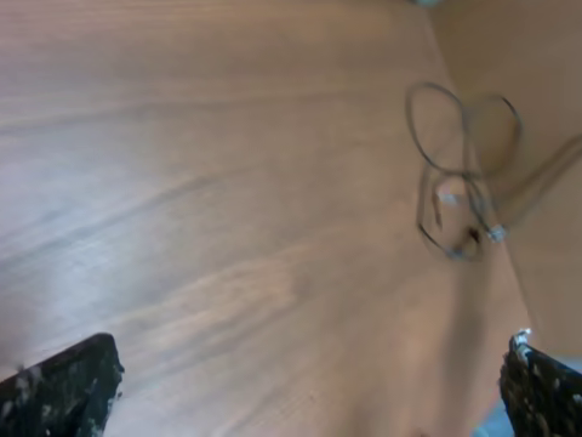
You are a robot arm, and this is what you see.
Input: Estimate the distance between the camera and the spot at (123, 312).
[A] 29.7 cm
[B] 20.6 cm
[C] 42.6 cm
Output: [C]
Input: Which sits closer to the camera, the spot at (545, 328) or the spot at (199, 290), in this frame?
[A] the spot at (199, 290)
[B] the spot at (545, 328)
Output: [A]
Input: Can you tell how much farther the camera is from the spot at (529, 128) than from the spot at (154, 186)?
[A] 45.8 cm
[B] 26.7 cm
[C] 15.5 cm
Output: [B]
